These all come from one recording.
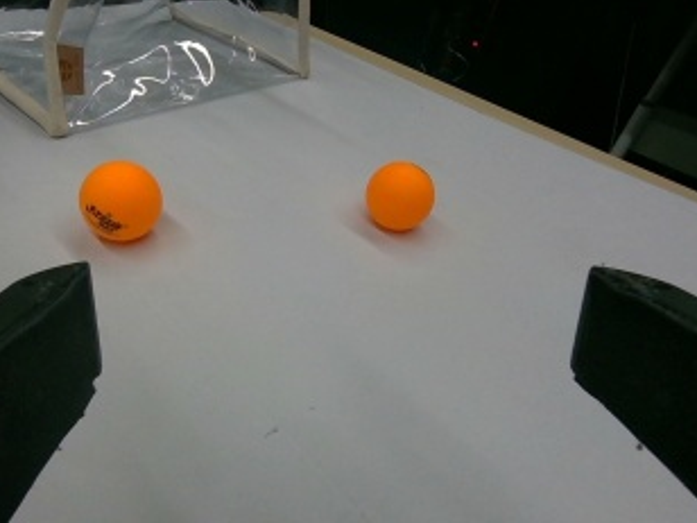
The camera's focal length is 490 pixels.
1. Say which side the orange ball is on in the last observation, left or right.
left
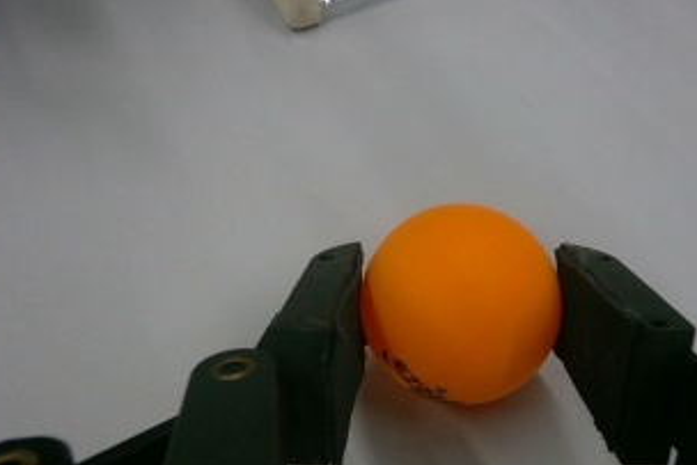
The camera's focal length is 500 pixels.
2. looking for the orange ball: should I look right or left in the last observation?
right
